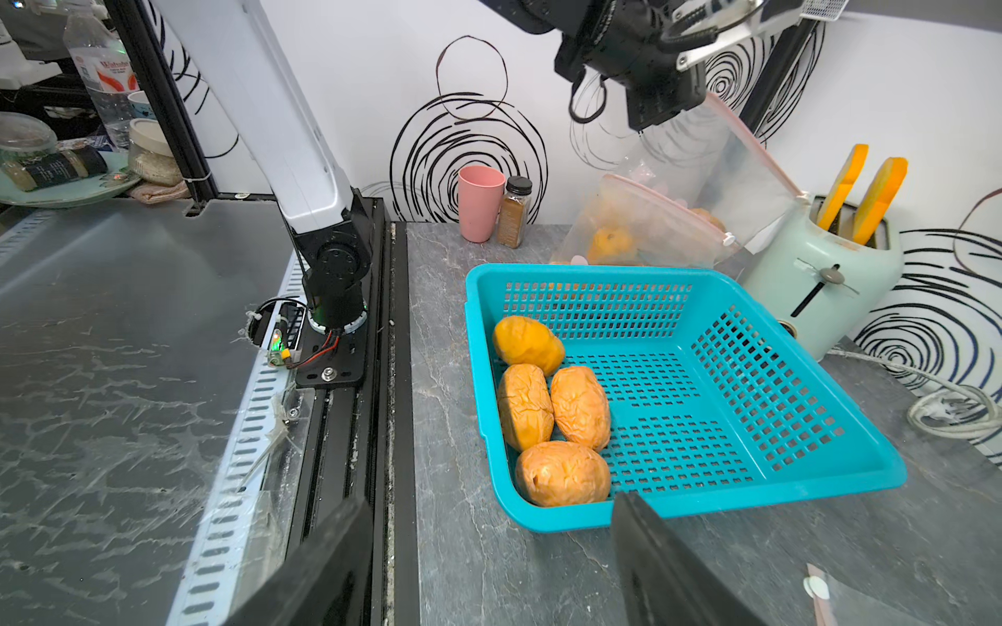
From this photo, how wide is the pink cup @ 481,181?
6.9 centimeters
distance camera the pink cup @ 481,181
60.5 centimeters
